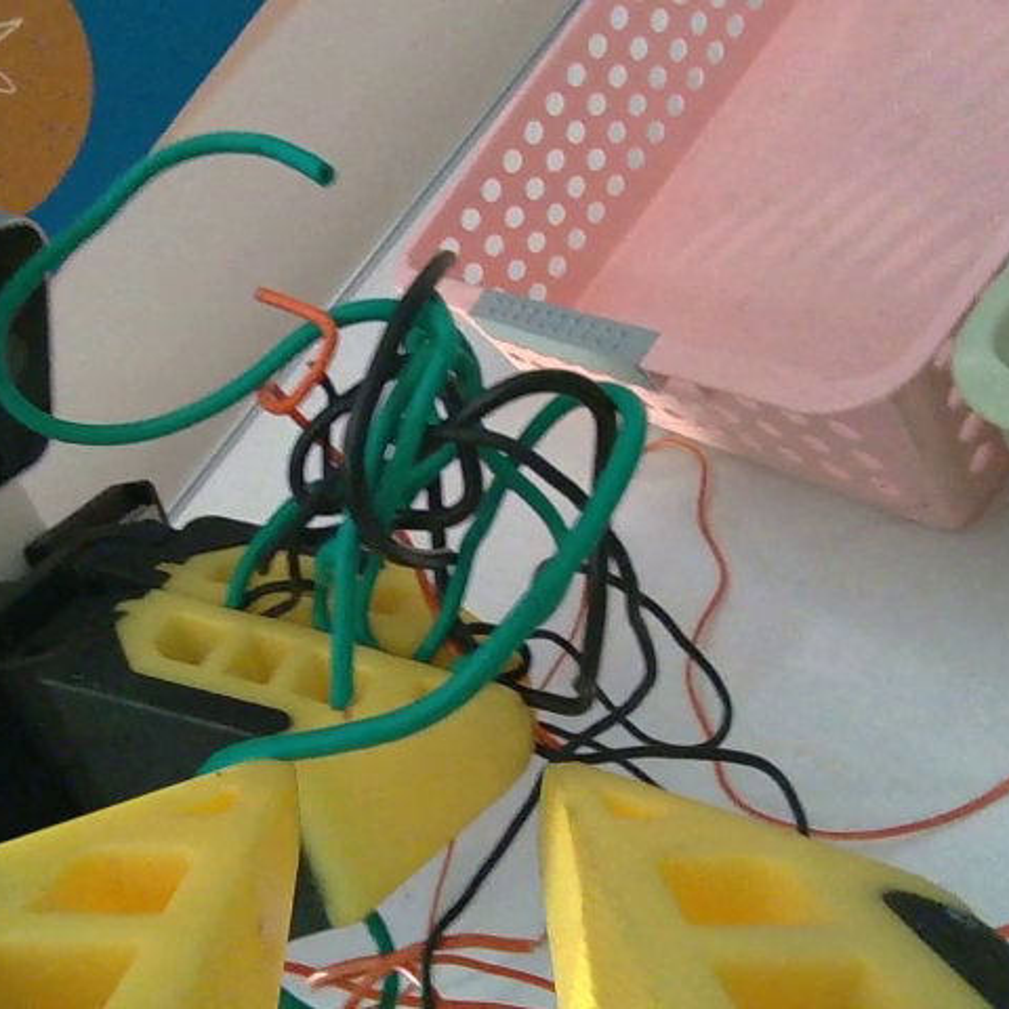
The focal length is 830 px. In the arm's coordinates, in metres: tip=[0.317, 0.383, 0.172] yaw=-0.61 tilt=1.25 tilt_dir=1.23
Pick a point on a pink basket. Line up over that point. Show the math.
Pink basket: at (749, 253)
Where the gripper would land: (845, 993)
Offset right in the picture ≈ 0.044 m, after correcting for the viewing angle (in raw pixels, the point is left of the landing spot)
Offset up in the picture ≈ 0.243 m
Picture right, in the arm's axes = (cos(yaw), sin(yaw)) = (cos(-0.61), sin(-0.61)) = (0.820, -0.573)
Picture up, in the arm's axes = (-sin(yaw), cos(yaw)) = (0.573, 0.820)
Move = offset right × picture right + offset up × picture up = 0.044 × (0.820, -0.573) + 0.243 × (0.573, 0.820) = (0.175, 0.174) m
Goal = tip + move = (0.317, 0.383) + (0.175, 0.174) = (0.492, 0.557) m
Distance to move = √(0.175² + 0.174²) = 0.247 m
Lined up before the move (within 0.02 m)? 0.247 ≥ 0.02, so no
